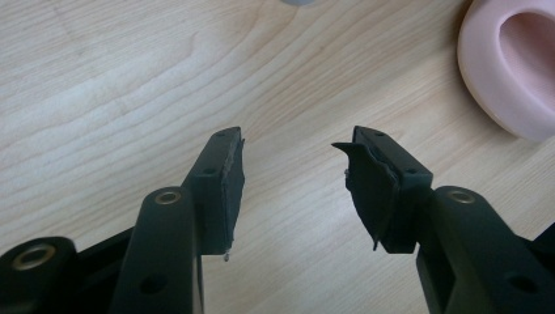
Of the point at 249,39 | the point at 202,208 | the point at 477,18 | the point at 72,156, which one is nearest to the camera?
the point at 202,208

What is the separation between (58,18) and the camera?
181 millimetres

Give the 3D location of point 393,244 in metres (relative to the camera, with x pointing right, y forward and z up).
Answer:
(0.035, 0.085, -0.026)

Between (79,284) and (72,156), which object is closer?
(79,284)

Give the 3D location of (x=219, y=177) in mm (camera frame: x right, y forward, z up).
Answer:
(-17, 81, -6)

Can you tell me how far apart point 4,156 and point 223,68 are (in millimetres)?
140

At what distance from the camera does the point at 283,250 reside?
18.6 cm

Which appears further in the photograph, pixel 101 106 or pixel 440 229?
pixel 101 106

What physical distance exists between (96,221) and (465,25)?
305 mm

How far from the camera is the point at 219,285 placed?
0.578 feet

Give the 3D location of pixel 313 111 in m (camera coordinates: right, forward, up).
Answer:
(0.025, 0.203, 0.032)

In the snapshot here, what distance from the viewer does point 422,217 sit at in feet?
0.261

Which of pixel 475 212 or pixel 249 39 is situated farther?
pixel 249 39

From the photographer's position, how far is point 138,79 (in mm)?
185

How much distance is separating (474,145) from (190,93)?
218mm

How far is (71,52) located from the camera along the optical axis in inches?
7.08

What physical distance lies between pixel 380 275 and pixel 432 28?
0.651ft

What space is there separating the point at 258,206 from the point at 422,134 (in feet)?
0.444

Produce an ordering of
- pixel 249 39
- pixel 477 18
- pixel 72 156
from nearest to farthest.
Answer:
pixel 72 156
pixel 249 39
pixel 477 18

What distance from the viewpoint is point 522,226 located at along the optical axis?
22.0 cm

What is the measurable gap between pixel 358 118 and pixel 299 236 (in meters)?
0.094

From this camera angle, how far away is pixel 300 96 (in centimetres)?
20.2

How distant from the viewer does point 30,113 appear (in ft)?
0.562
